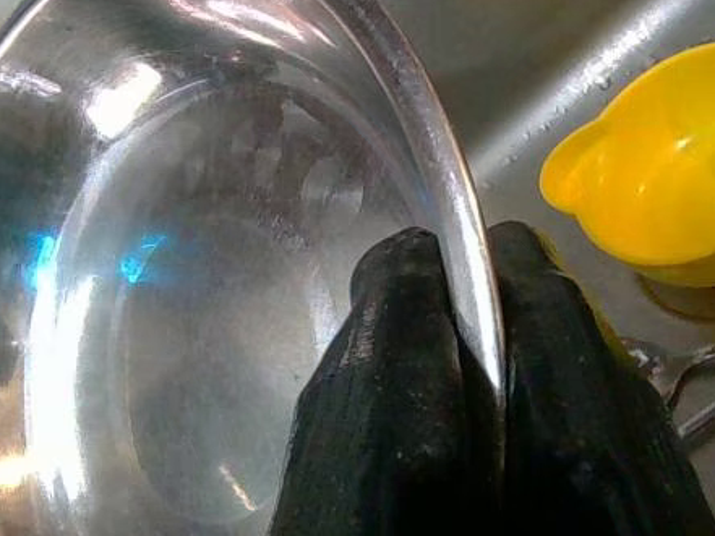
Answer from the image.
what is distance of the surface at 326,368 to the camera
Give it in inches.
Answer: 2.8 inches
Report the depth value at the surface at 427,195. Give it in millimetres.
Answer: 78 millimetres
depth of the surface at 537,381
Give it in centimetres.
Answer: 6.4 centimetres
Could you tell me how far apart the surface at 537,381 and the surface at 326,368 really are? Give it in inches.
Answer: 0.9 inches
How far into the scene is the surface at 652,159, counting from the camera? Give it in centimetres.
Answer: 30.7 centimetres
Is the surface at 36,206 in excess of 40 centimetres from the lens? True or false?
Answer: false
